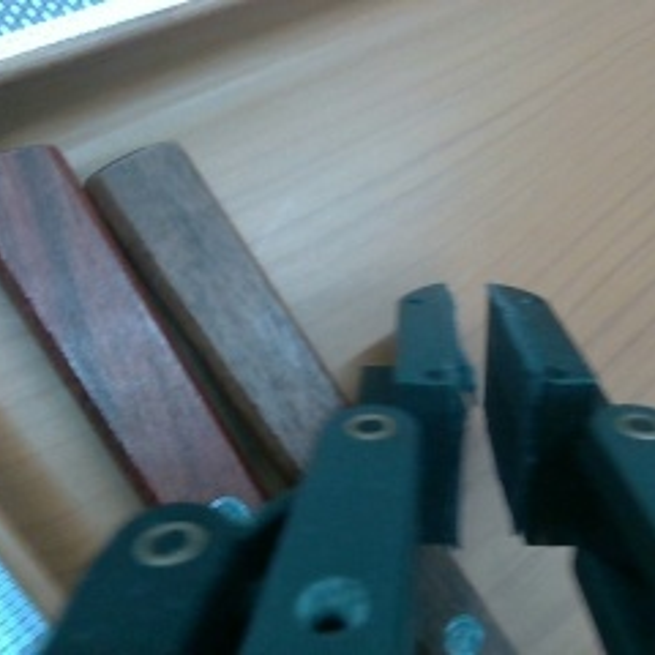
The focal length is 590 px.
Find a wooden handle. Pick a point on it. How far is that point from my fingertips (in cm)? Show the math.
Where the fingertips would meet: pixel (457, 367), depth ≈ 11.4 cm
Wooden handle: pixel (34, 225), depth ≈ 8.3 cm
Ahead = object depth - fingertip depth = 8.3 - 11.4 = -3.1 cm
Right of the fingertips ≈ -6.2 cm
Down from the fingertips ≈ -2.2 cm
Distance = √(ahead² + right² + down²) = √((-3.1)² + (-6.2)² + (-2.2)²) = 7.3 cm
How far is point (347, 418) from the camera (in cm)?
7.2
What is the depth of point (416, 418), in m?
0.076
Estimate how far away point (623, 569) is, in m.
0.066
